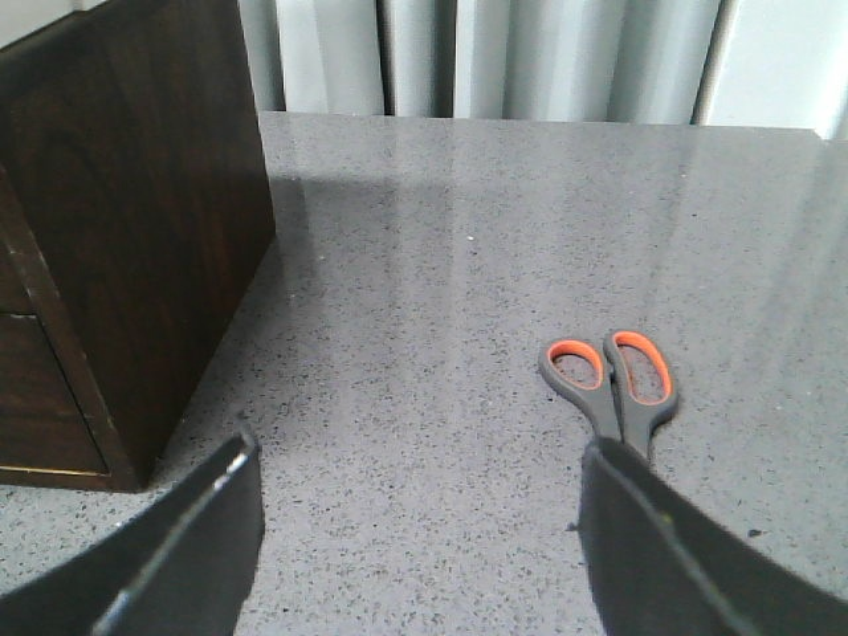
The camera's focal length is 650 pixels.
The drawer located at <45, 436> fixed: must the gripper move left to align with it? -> yes
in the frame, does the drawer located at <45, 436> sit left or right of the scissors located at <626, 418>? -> left
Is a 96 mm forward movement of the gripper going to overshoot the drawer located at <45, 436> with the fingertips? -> no
